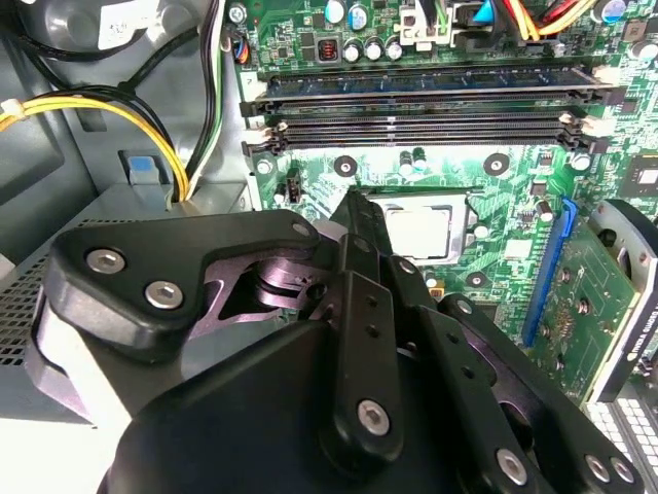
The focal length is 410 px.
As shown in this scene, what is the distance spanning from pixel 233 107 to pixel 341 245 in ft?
0.41

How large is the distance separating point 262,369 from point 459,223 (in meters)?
0.17

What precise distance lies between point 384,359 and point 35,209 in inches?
8.43

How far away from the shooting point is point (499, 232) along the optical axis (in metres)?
0.22

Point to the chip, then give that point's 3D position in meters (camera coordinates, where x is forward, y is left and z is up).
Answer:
[421,228], at (0.223, -0.051, 0.009)

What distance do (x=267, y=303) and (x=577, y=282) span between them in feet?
0.52

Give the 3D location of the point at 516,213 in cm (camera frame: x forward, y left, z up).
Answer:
(21.6, -10.0, 1.7)

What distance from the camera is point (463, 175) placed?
0.21m

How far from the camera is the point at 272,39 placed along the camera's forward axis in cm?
18.1

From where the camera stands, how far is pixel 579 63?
0.17 meters

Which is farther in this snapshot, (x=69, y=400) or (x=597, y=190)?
(x=597, y=190)

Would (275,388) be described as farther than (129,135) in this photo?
No

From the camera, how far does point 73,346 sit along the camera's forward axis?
0.223ft

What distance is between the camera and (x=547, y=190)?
0.676ft

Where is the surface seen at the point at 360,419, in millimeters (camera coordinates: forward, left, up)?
(62, -5, -27)

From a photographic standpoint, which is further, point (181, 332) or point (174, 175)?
point (174, 175)

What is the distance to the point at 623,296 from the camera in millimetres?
157

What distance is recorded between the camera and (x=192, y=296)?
0.240ft
